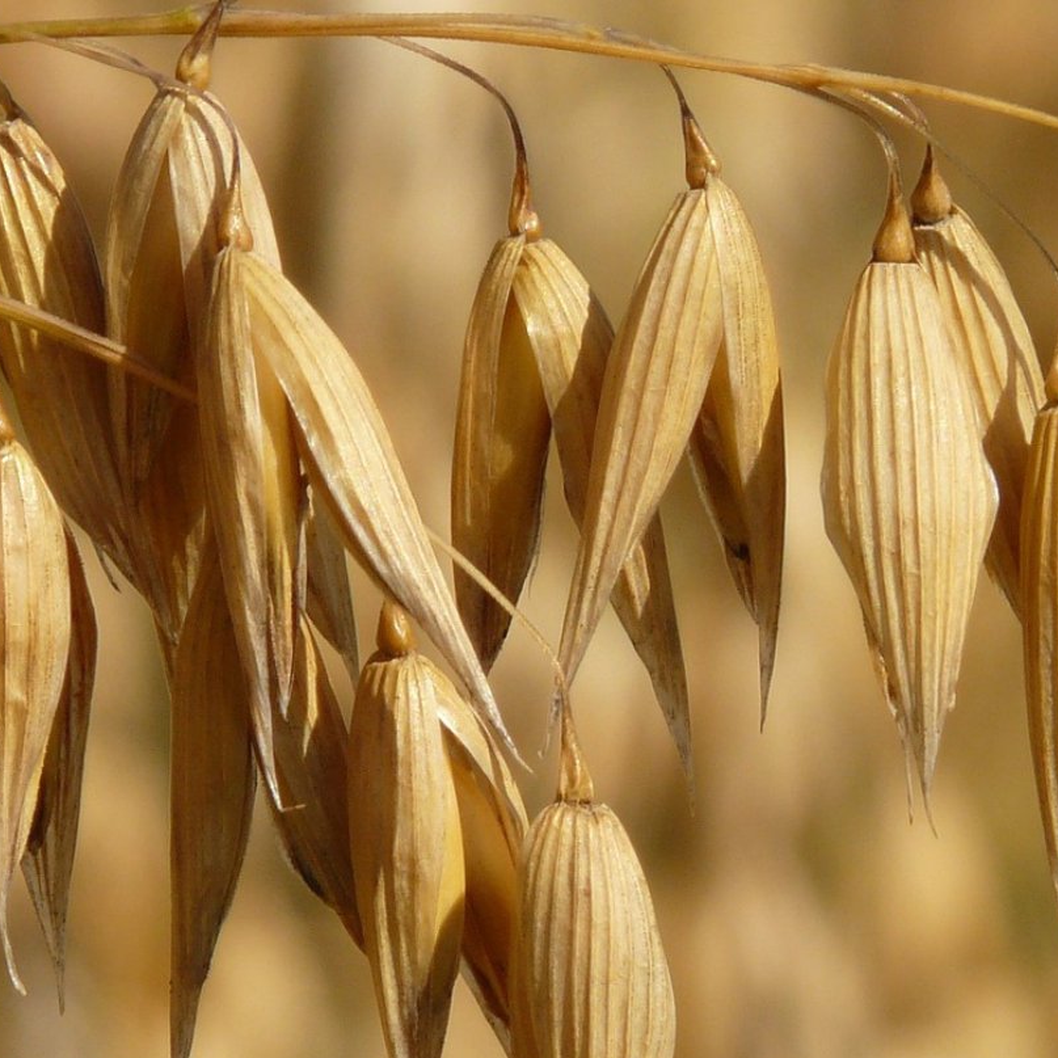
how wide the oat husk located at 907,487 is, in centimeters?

0.6 cm

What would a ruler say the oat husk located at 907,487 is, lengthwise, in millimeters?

22 mm

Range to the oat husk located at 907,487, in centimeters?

8.7 cm

